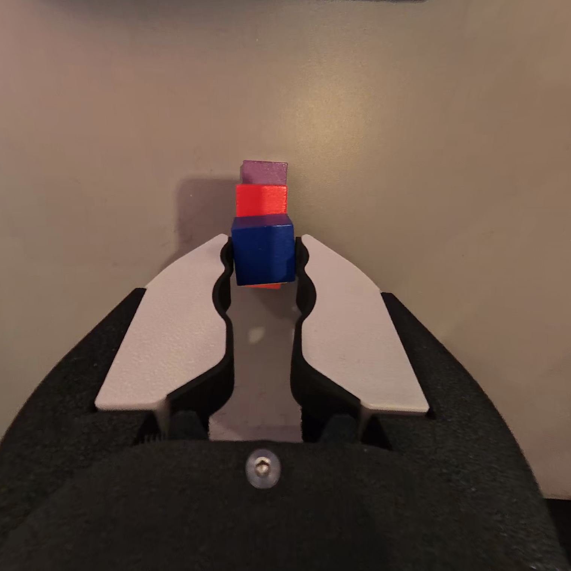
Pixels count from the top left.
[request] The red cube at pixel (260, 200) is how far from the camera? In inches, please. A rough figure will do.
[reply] The depth is 6in.
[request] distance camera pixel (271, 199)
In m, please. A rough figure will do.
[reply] The camera is 0.14m from pixel (271, 199).
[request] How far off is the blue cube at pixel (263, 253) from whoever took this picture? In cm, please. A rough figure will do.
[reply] The blue cube at pixel (263, 253) sits about 12cm away.
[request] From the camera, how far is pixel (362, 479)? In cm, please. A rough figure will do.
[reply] Depth: 5cm.
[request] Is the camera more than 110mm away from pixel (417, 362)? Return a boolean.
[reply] false
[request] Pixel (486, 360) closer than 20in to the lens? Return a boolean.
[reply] true
